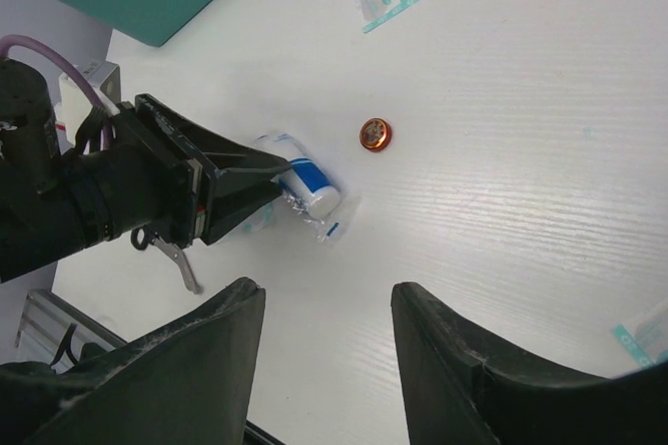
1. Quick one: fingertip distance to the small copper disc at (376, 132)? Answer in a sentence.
Right now, the small copper disc at (376, 132) is 221 mm from the gripper tips.
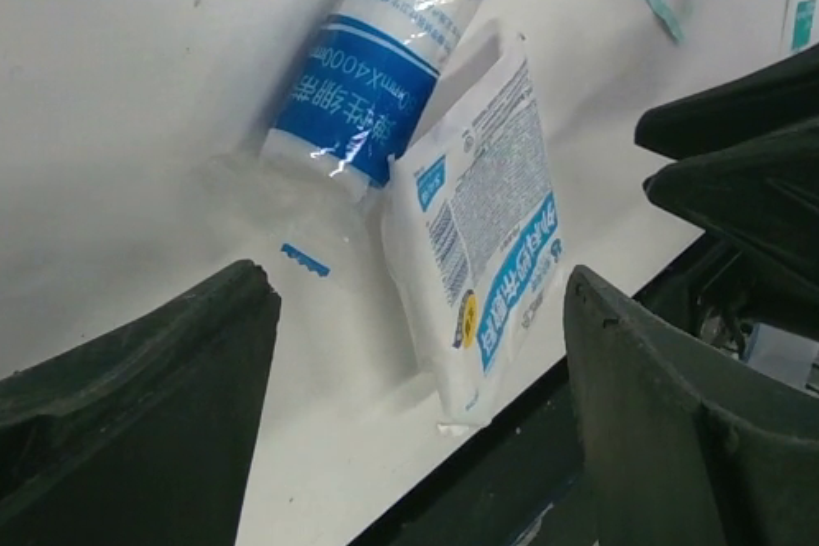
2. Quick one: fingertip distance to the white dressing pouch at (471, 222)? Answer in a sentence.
Right now, the white dressing pouch at (471, 222) is 75 mm from the gripper tips.
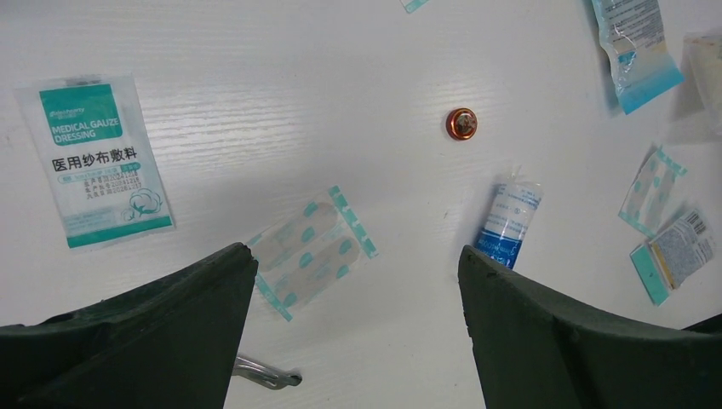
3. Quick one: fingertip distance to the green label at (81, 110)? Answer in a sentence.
Right now, the green label at (81, 110) is 193 mm from the gripper tips.
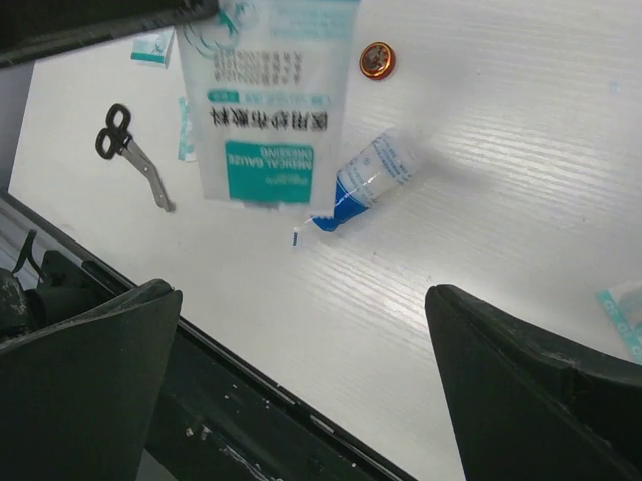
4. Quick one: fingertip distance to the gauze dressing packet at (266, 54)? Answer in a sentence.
Right now, the gauze dressing packet at (266, 54) is 81 mm from the gripper tips.
